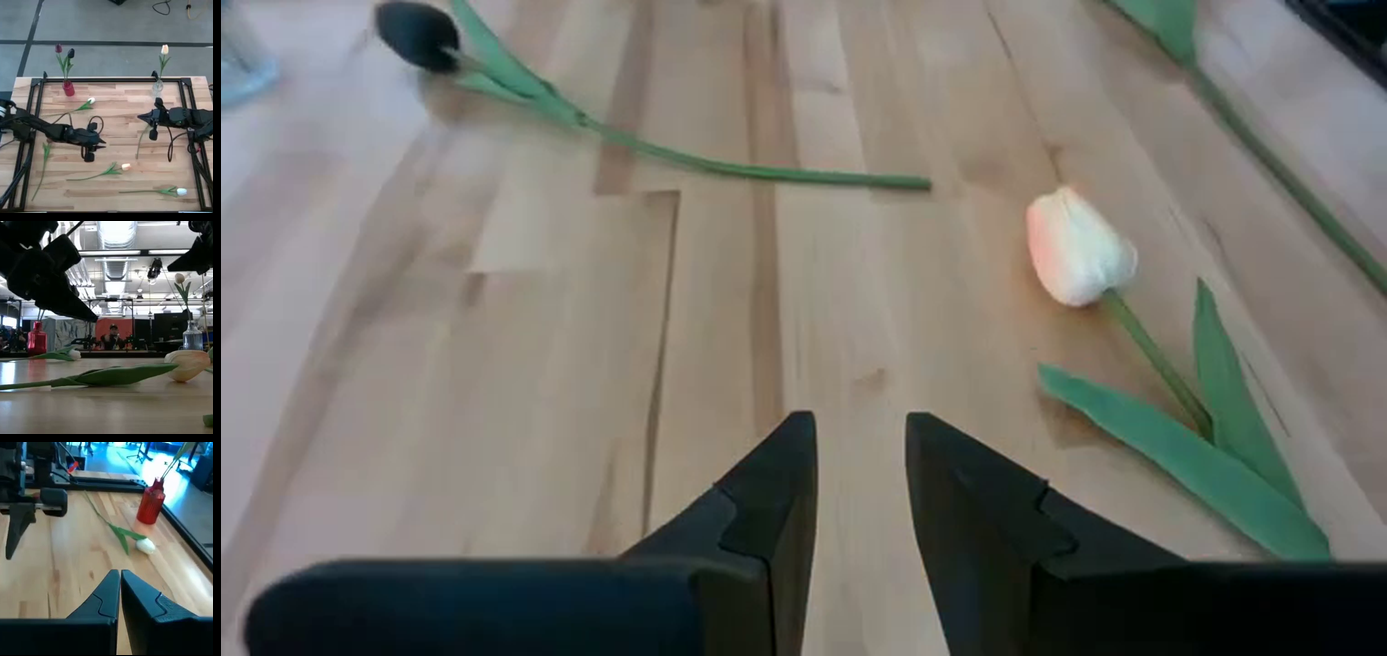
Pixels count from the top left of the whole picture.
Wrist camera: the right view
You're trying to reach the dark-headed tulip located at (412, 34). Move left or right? left
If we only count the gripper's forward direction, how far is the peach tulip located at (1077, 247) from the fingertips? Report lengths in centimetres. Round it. 11
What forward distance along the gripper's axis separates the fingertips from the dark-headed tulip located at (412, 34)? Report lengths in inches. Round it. 10
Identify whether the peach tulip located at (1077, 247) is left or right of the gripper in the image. right
